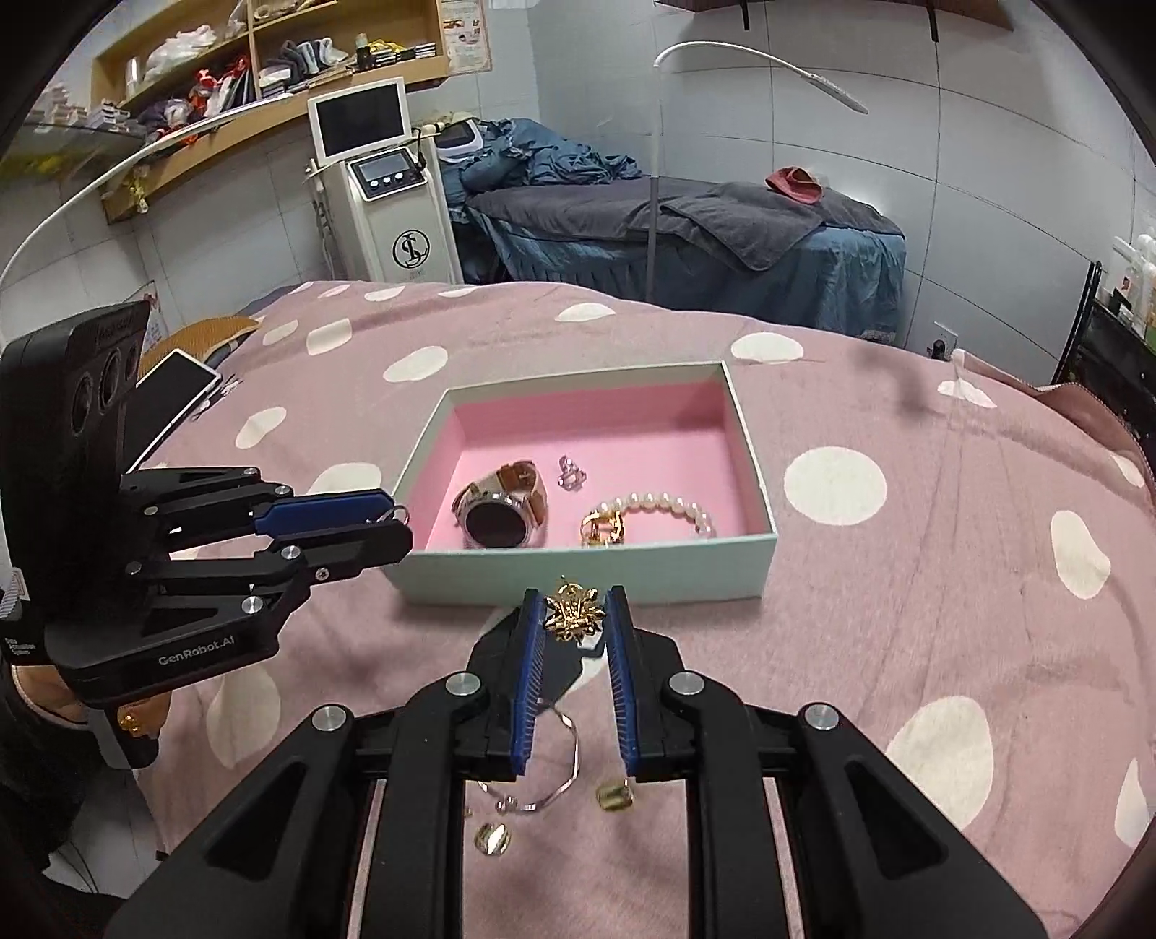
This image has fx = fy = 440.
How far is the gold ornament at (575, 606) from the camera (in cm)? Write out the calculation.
Actual size ≈ 1.7 cm
Endpoints: (565, 640), (581, 586)
Size in the image = √((581 − 565)² + (640 − 586)²) = 56 px
Distance = focal length × actual size / size in the image = 440 × 1.7 / 56 = 13.4 cm
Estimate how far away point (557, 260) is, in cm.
120.6
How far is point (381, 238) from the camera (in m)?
1.167
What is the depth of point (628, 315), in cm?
44.3
